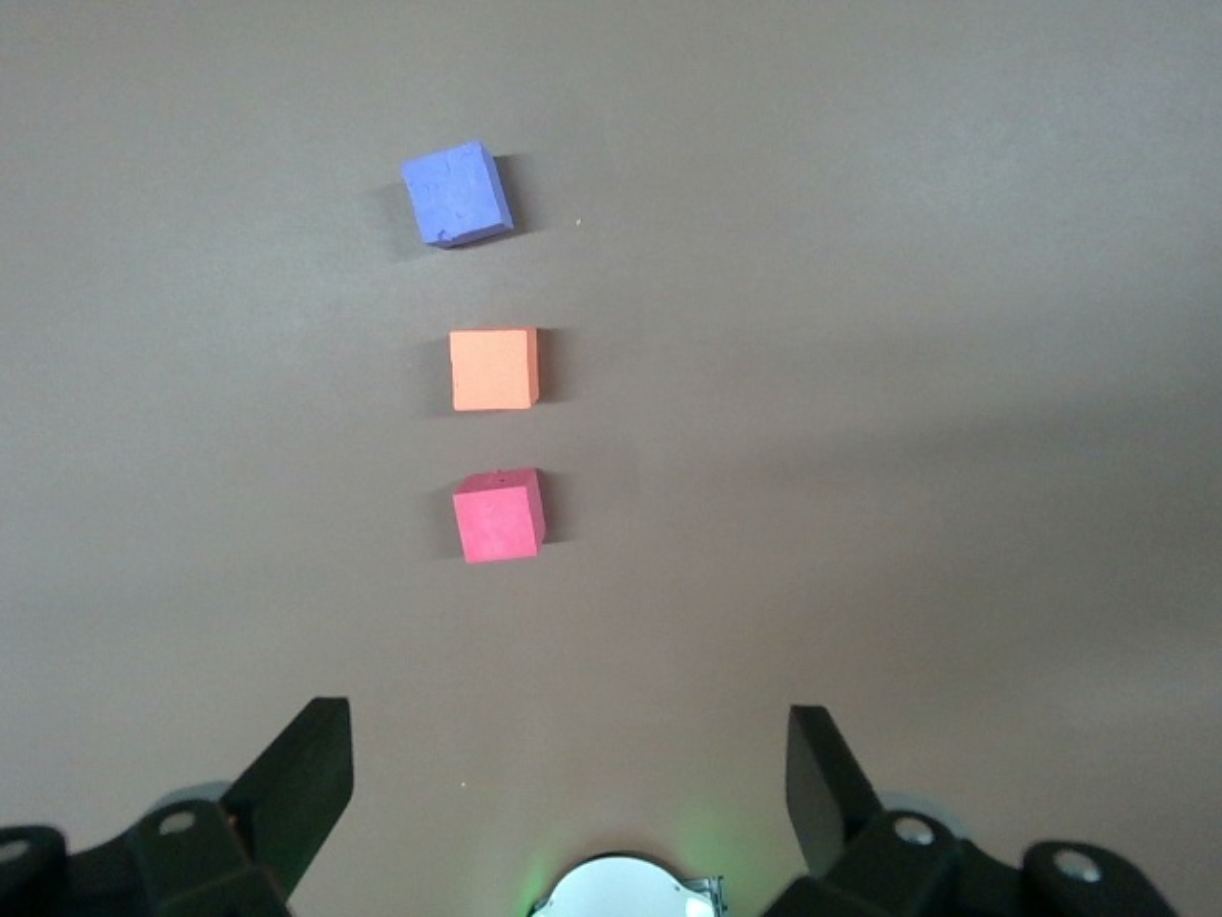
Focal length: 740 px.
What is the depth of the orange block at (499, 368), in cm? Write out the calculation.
Real size ≈ 6.3 cm
Edges: (453, 370), (537, 367)
Apparent size = √((537 - 453)² + (370 - 367)²) = 84 px
Depth = focal length · real size / apparent size = 740 · 6.3 / 84 = 55.5 cm
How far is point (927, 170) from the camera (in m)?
0.579
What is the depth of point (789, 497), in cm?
64.2
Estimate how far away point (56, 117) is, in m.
0.580
